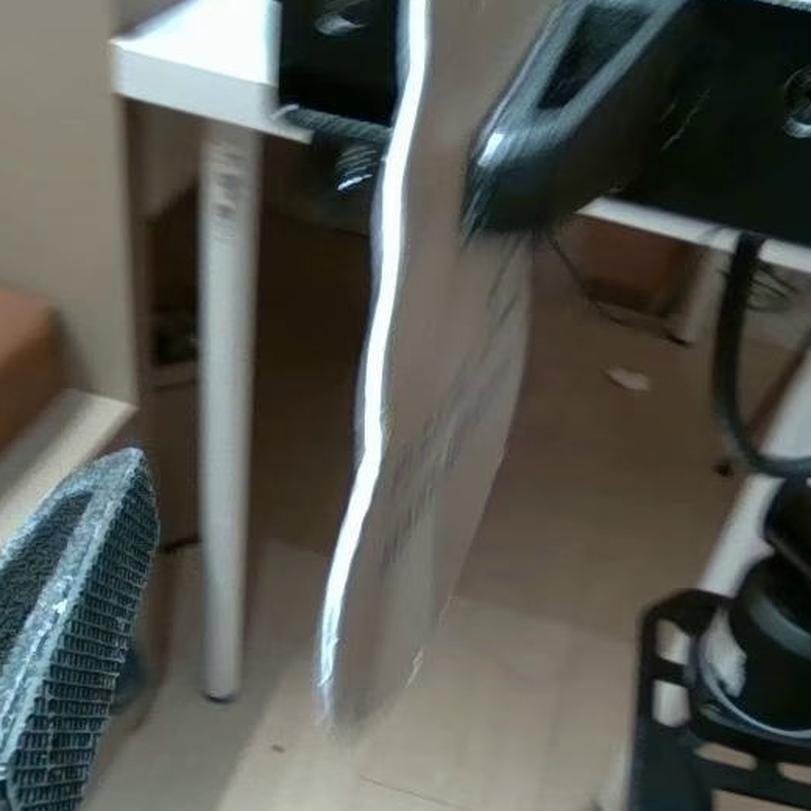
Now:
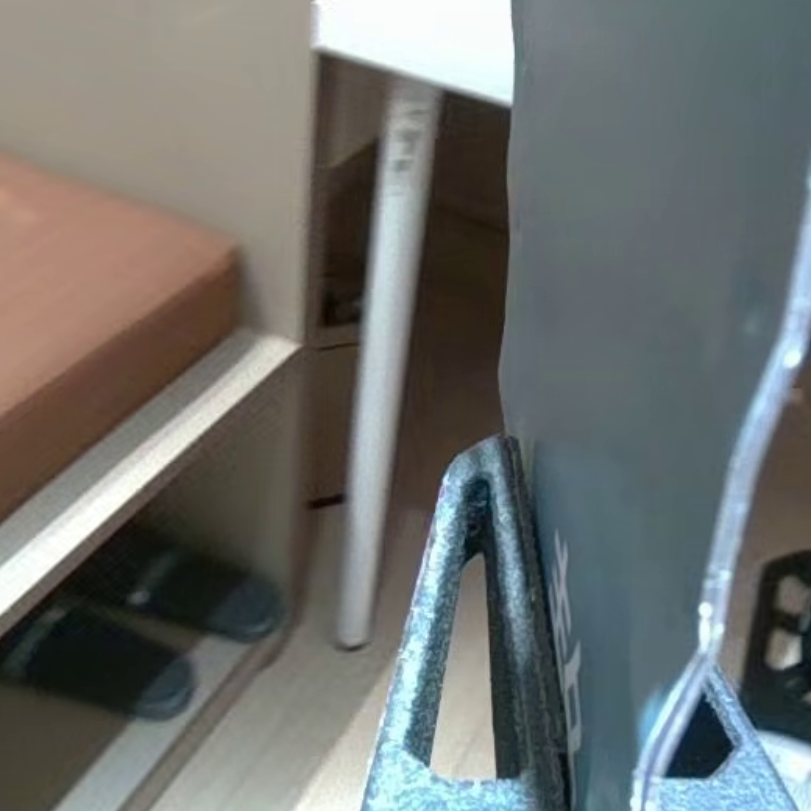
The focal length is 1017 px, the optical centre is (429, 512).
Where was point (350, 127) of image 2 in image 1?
[164, 171]
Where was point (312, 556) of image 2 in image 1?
[172, 605]
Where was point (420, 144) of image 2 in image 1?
[243, 190]
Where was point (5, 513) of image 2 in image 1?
out of view
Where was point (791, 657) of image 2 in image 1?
[680, 712]
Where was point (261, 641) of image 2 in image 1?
[126, 711]
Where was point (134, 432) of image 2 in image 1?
out of view
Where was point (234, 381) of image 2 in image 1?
[65, 452]
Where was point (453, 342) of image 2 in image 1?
[297, 356]
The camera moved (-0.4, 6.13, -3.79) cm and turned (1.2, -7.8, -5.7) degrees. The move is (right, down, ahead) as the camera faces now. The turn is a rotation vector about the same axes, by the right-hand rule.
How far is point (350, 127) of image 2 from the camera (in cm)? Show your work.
Match in image 1: (164, 171)
Lens distortion: small
Without the rotation = (164, 171) rotated by (-1.2, 7.8, 5.7) degrees = (341, 185)
Parallax in y = 185 - 127 = 58 px
Pixels from centre = 185 - 512 = -327 px
Depth = (focal length × move down - pixels from centre × move ahead) / parallax = (1017 × 6.13 - (-327) × (-3.79)) / 58 = (6234.21 - 1239.33) / 58 = 4994.88 / 58 = 86.1 cm
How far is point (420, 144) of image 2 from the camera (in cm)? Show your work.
Match in image 1: (243, 190)
Lens distortion: small
Without the rotation = (243, 190) rotated by (-1.2, 7.8, 5.7) degrees = (415, 208)
Parallax in y = 208 - 144 = 64 px
Pixels from centre = 208 - 512 = -304 px
Depth = (focal length × move down - pixels from centre × move ahead) / parallax = (1017 × 6.13 - (-304) × (-3.79)) / 64 = (6234.21 - 1152.16) / 64 = 5082.05 / 64 = 79.4 cm
